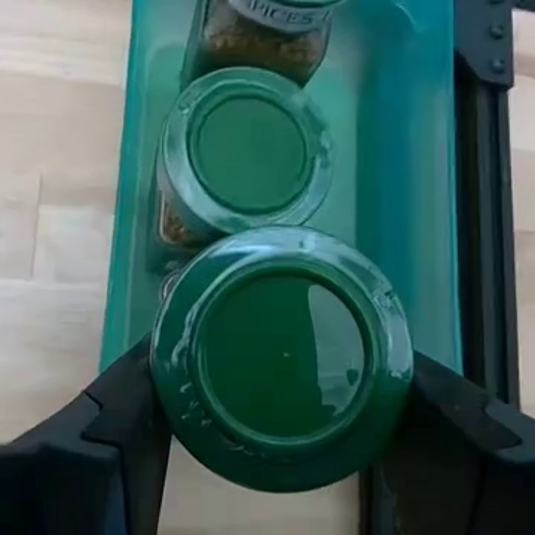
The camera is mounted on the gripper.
### If the green-lidded spice jar at <283, 355> is ranked as more distant from the camera than the green spice jar at <266, 34>, is that ranking correct or wrong?
wrong

### Sliding a ruler held flat across the picture from its top edge downward, which of the green-lidded spice jar at <283, 355> or the green spice jar at <266, 34> does the ruler reach first?
the green spice jar

